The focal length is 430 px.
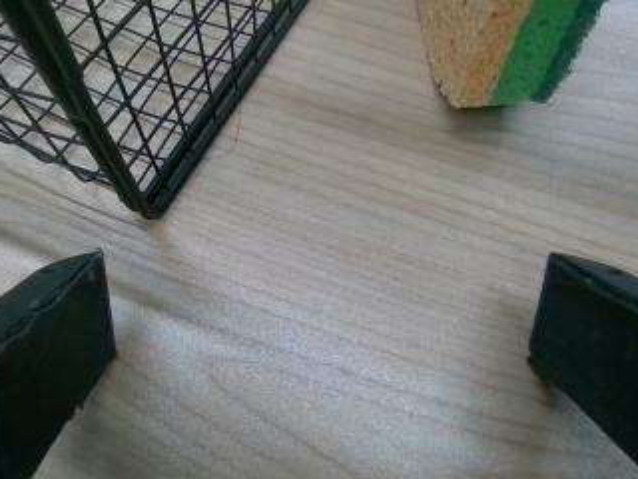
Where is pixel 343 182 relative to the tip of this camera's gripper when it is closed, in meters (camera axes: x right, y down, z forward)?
(0.007, -0.024, 0.003)

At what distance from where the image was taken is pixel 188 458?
0.274 feet

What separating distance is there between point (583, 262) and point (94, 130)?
90mm

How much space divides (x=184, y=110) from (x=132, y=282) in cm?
5.3

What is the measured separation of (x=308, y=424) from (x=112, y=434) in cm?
4.0

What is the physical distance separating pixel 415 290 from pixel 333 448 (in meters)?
0.04

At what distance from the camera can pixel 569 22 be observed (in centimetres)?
10.2

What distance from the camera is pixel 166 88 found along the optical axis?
126 mm

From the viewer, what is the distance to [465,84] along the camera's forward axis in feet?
0.37

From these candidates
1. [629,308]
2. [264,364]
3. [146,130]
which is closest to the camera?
[629,308]

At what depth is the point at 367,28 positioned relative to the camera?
144mm

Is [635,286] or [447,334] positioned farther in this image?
[447,334]

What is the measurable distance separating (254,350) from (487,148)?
0.274ft

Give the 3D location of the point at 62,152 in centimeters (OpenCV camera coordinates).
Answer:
(-7.0, -2.4, 11.2)

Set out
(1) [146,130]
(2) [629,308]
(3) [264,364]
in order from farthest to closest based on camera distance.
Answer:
(1) [146,130], (3) [264,364], (2) [629,308]

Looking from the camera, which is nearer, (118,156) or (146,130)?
(118,156)

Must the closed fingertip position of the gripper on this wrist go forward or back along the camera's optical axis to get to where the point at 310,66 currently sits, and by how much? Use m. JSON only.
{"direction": "forward", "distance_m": 0.022}

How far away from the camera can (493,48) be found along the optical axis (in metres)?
0.11

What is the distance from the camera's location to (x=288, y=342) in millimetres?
95

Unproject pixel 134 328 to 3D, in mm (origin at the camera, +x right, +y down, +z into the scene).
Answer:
(-42, 20, 94)

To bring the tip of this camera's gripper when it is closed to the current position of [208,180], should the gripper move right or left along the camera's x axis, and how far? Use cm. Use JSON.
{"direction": "left", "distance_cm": 2.9}

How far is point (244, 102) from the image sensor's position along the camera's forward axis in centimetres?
12.6

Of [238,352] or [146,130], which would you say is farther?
[146,130]

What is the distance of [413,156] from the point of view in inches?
4.76

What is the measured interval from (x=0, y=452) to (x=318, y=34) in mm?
136

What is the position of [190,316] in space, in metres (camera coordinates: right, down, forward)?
(-0.029, 0.017, 0.096)

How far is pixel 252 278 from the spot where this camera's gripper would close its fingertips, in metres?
0.02
